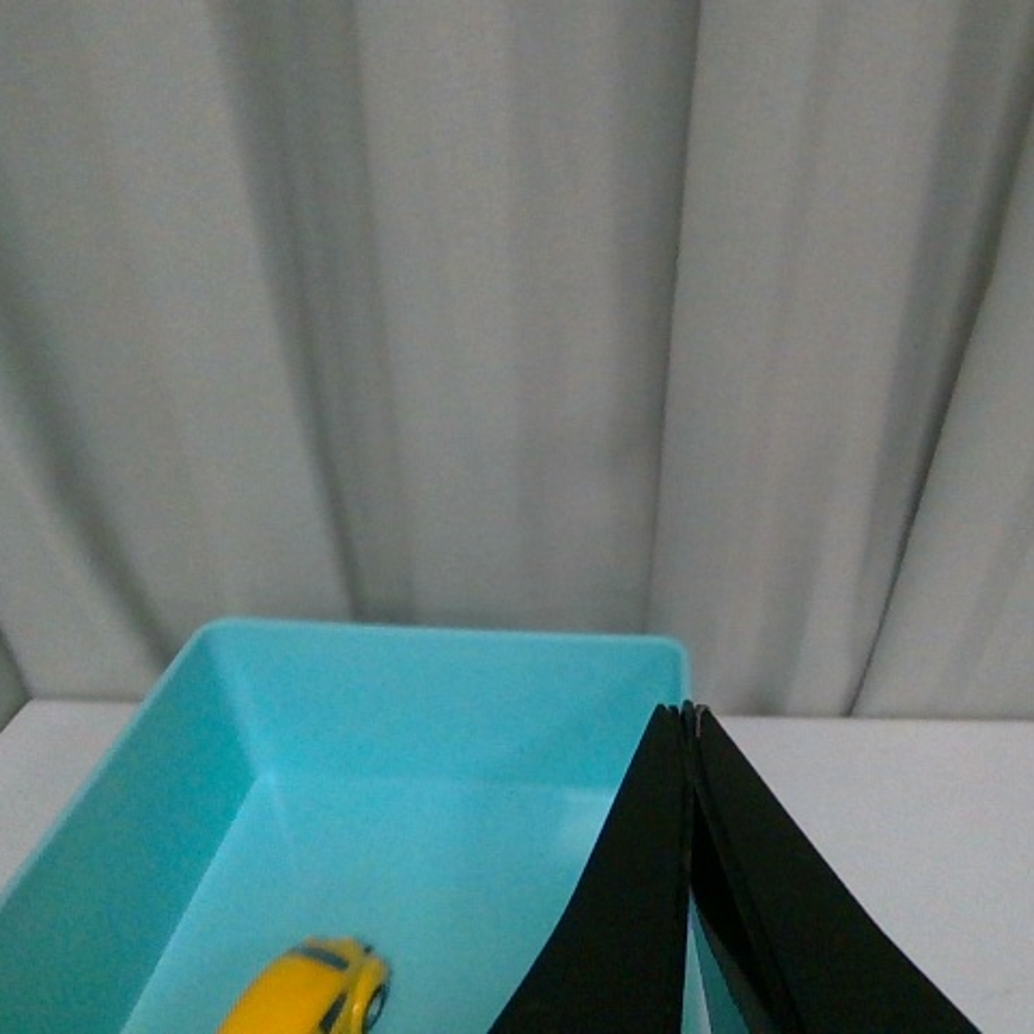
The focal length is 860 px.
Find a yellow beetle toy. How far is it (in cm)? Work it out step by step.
Pixel: (309, 989)
Edges: (250, 985), (386, 985)
Span in the image = 386 - 250 = 136 px
True span ~ 5.6 cm
Depth = focal length * true span / span in the image = 860 * 5.6 / 136 = 35.4 cm
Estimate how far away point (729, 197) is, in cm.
33.2
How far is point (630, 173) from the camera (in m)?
0.34
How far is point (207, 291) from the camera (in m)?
0.36
